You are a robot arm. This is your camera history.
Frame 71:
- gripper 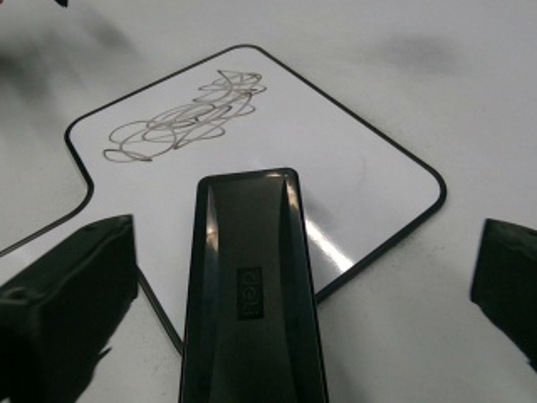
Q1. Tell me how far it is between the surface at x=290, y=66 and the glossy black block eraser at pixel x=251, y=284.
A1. roughly 197mm

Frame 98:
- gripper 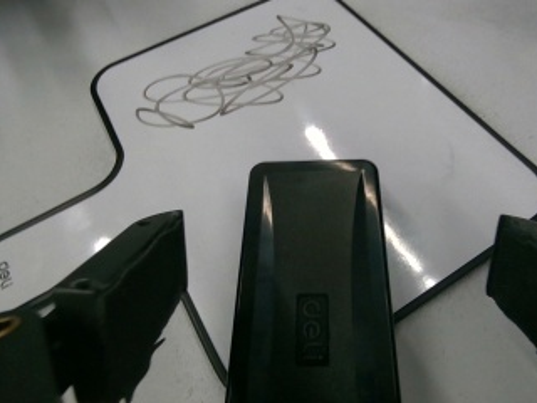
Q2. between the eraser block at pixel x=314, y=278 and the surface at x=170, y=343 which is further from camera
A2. the surface at x=170, y=343

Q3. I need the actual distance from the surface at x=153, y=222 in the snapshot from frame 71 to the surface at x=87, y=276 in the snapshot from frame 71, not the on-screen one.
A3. roughly 133mm

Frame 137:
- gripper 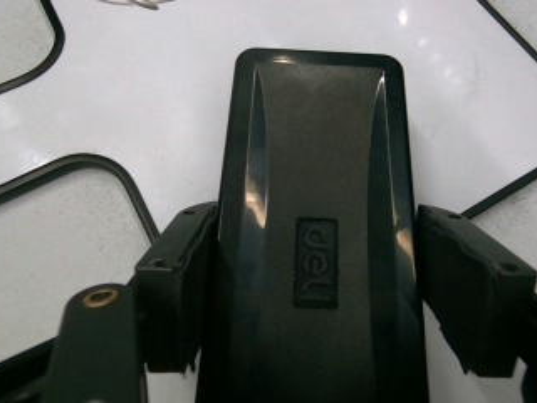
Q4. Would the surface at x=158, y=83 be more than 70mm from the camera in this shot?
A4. yes

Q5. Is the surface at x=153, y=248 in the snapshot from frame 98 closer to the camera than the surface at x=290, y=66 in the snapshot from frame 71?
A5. yes

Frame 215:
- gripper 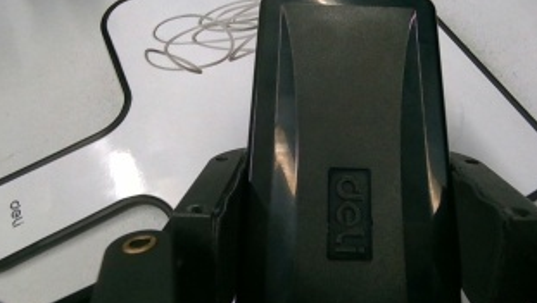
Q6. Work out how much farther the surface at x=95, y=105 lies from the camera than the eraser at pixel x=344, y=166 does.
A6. roughly 125mm

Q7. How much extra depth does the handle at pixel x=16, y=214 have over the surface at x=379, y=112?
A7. roughly 98mm

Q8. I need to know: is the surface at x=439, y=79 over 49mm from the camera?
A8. yes

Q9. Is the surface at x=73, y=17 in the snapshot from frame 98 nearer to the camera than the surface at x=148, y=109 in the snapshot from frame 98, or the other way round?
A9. the surface at x=148, y=109 in the snapshot from frame 98

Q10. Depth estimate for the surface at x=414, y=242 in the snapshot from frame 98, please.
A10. roughly 146mm

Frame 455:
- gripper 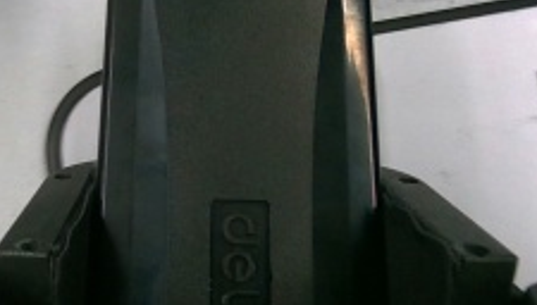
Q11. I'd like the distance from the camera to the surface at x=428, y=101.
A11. roughly 133mm

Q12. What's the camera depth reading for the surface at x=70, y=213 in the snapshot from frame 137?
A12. roughly 122mm

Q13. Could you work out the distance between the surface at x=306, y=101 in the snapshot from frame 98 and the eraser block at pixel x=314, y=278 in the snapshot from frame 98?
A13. roughly 108mm

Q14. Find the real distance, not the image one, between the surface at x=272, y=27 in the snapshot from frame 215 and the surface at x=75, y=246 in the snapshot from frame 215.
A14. roughly 136mm

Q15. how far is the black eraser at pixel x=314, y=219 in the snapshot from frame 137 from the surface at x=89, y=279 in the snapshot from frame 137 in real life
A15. roughly 77mm

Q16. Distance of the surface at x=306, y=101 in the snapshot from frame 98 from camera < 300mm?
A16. yes

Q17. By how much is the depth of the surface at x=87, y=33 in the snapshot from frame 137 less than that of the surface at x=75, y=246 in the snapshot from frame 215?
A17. 25mm

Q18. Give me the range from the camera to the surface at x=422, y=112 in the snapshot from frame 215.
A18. roughly 79mm

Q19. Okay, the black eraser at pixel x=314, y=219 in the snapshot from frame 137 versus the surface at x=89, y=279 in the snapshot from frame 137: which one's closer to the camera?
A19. the black eraser at pixel x=314, y=219 in the snapshot from frame 137

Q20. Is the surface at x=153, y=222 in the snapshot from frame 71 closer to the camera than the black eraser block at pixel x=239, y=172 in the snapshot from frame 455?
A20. no

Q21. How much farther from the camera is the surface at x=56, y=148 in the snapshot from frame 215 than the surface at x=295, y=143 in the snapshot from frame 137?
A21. 109mm

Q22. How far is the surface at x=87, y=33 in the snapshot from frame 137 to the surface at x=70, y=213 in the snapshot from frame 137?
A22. roughly 74mm

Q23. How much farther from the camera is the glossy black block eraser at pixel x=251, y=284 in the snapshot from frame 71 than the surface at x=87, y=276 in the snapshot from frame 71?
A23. roughly 72mm

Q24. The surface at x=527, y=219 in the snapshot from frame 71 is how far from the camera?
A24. roughly 184mm

